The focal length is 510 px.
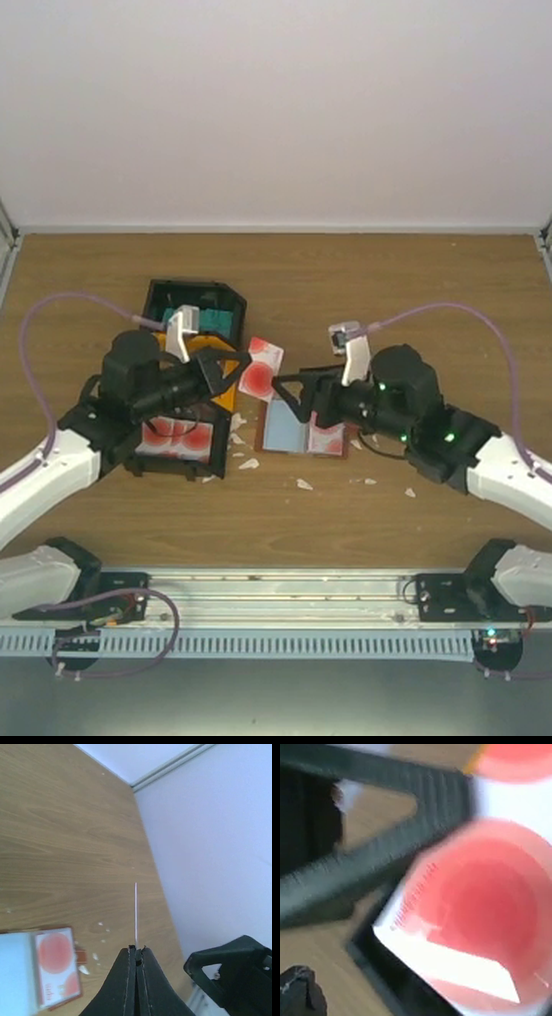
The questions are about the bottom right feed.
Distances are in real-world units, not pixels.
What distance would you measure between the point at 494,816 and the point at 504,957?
0.127 ft

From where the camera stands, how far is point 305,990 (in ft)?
0.306

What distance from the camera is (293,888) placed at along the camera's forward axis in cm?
15.3

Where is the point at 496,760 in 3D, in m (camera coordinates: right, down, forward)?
(0.023, -0.034, 0.142)

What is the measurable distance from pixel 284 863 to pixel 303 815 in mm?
18

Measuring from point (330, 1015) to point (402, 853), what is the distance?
1.305 feet

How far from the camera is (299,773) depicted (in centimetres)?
16.8

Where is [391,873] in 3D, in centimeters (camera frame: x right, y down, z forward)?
(-0.7, -0.2, 15.3)

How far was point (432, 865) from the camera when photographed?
15.1cm

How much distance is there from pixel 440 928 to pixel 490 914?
0.051ft

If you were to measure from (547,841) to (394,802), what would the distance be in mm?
484

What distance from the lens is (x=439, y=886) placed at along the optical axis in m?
0.149

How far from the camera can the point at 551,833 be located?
0.441ft

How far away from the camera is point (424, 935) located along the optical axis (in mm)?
151

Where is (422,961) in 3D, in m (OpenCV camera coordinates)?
(0.002, 0.023, 0.152)

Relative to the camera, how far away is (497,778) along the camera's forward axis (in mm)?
142

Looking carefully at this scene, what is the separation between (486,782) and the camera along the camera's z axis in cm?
14.3
